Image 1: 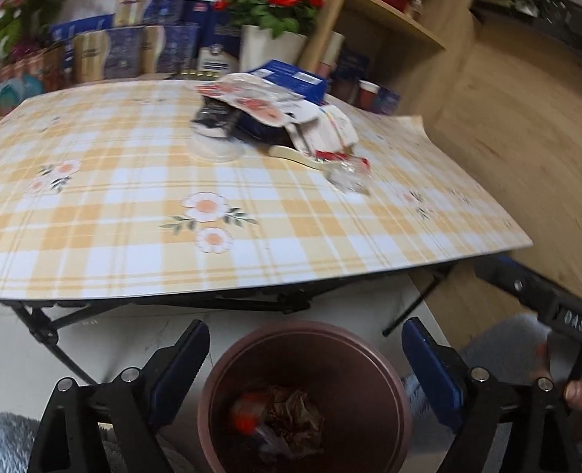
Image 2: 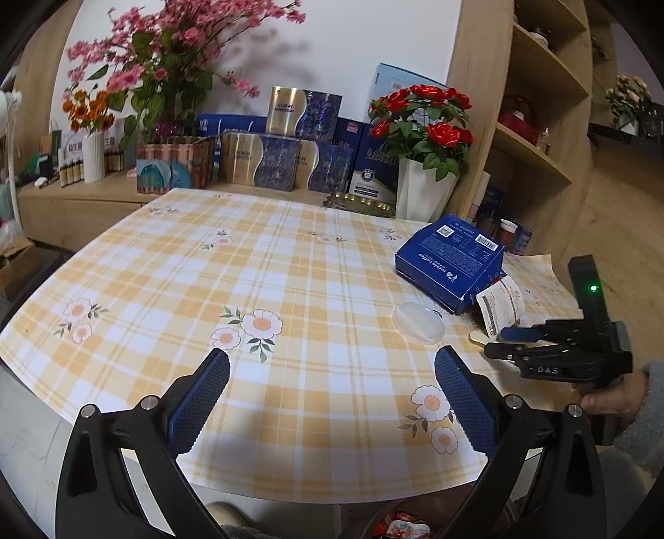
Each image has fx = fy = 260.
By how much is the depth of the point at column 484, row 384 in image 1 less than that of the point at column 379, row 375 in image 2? 0.155 meters.
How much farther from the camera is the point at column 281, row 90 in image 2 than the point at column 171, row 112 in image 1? 0.254 meters.
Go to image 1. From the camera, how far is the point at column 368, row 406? 0.327 meters.
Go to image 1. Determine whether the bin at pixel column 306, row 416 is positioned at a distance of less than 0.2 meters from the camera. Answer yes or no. No.
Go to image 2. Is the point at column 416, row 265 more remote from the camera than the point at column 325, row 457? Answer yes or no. Yes.
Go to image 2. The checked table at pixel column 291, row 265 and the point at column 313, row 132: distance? 0.545 meters.
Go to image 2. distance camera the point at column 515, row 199 0.832 meters.
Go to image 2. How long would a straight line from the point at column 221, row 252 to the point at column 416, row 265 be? 0.263 meters.
